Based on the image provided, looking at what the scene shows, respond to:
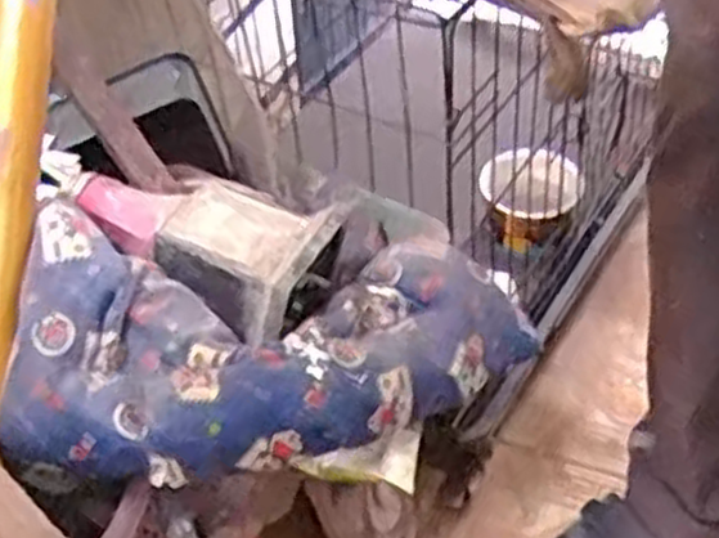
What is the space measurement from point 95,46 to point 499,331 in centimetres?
37.7

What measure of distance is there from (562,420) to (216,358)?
0.536 metres

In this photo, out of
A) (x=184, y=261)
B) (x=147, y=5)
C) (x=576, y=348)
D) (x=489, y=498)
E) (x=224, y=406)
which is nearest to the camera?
(x=224, y=406)

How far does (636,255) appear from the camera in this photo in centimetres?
110.7

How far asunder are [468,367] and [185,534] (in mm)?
322

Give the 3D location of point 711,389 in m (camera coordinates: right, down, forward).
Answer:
(0.243, 0.083, 0.685)

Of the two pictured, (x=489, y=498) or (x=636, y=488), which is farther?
(x=489, y=498)

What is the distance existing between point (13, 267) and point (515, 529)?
53.9 cm

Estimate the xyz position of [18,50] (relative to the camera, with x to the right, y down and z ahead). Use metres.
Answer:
(-0.187, -0.120, 0.557)

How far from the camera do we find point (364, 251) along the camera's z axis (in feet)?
2.334

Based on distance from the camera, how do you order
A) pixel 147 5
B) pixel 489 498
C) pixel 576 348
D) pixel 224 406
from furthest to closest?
pixel 576 348 > pixel 489 498 > pixel 147 5 > pixel 224 406

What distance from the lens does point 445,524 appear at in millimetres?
918

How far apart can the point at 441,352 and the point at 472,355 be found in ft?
0.067

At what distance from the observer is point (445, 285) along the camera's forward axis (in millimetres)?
635

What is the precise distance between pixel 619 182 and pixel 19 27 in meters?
0.726

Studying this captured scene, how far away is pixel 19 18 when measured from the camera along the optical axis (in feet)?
1.824

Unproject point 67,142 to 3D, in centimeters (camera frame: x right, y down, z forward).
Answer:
(-19.9, -8.7, 69.2)

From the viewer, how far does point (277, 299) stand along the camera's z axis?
0.575 m

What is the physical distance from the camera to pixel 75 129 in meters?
0.696

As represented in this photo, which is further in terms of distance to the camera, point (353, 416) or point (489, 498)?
point (489, 498)

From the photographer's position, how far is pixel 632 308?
42.57 inches

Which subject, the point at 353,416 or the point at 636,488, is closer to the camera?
the point at 353,416

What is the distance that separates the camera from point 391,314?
609 mm
